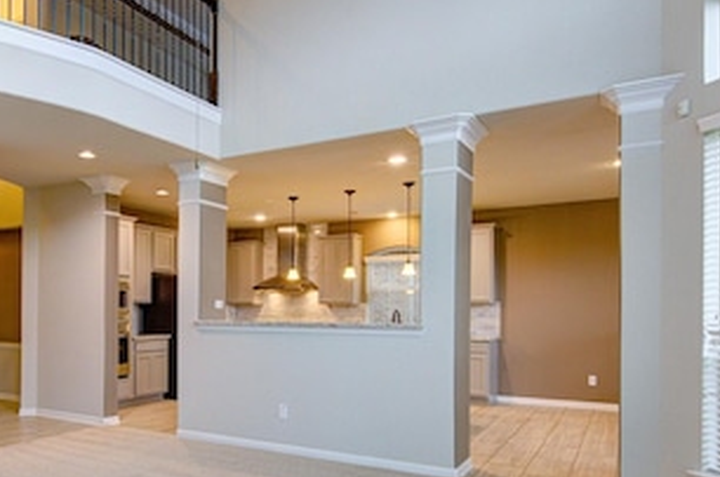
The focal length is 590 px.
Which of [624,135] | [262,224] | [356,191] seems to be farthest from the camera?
[262,224]

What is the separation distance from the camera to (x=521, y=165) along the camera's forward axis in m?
6.27

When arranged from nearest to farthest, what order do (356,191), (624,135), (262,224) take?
(624,135) → (356,191) → (262,224)

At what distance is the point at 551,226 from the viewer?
8455 mm

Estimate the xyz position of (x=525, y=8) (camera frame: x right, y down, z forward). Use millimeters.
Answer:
(1038, -1524, 4526)

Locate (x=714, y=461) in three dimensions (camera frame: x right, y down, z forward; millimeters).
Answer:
(1946, 1304, 3700)

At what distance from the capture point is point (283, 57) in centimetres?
527

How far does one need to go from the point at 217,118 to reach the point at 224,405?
2635 millimetres

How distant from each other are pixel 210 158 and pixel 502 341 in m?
4.99

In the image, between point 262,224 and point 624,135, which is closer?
point 624,135

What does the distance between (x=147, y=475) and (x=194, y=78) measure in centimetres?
430

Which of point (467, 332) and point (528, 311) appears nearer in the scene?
point (467, 332)

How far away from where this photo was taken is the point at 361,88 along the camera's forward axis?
4933 millimetres

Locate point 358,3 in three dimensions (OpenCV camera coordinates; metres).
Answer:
(-0.09, -1.84, 5.03)

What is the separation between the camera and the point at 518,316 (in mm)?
8473

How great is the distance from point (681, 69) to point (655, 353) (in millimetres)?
1720

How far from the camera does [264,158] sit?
5490mm

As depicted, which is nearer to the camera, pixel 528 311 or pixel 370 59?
pixel 370 59

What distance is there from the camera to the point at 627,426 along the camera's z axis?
4.07 meters

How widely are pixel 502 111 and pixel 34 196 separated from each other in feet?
16.1

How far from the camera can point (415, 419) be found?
445cm

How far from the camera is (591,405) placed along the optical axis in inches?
312

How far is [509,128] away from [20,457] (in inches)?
184
